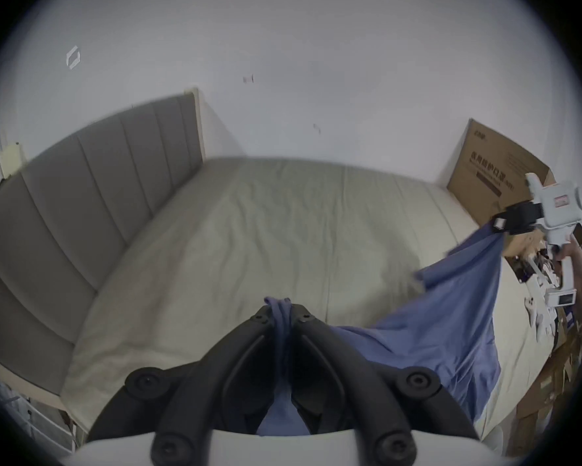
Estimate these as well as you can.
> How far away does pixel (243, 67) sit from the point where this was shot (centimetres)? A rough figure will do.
The depth is 60 cm.
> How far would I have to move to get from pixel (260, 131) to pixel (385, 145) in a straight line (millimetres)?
approx 642 mm
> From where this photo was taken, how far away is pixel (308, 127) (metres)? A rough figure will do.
Looks like 0.80 m.
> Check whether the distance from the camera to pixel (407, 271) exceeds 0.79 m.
No
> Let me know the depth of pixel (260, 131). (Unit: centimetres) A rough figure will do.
Around 82 cm.
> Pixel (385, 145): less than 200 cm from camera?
Yes
